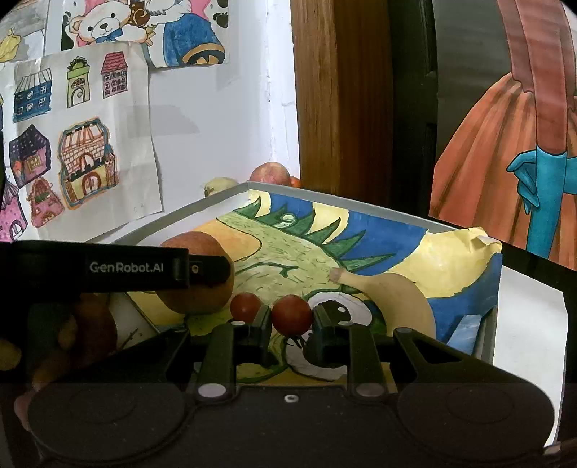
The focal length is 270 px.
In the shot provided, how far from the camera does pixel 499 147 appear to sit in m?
0.37

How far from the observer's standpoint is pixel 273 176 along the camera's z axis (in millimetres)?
404

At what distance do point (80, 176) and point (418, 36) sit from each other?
626 mm

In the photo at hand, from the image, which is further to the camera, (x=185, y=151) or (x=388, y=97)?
(x=388, y=97)

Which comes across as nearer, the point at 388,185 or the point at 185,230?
the point at 185,230

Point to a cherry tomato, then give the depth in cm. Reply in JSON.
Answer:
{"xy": [291, 314], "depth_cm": 12.2}

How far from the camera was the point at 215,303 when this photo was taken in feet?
0.61

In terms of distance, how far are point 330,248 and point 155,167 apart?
0.26 metres

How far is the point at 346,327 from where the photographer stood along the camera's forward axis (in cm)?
9.7

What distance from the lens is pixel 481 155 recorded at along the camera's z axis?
0.41 m

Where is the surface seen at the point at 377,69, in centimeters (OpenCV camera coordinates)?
(15.8, -33.1, 39.8)

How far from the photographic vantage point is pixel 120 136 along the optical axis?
0.28 m

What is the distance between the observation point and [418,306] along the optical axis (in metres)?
0.16

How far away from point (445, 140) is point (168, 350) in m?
0.57

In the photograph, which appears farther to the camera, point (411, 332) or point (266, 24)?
point (266, 24)

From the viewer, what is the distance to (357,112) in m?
0.40

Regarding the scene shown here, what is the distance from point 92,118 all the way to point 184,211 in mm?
185

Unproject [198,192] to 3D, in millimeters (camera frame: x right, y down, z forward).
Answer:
(-147, -89, 401)
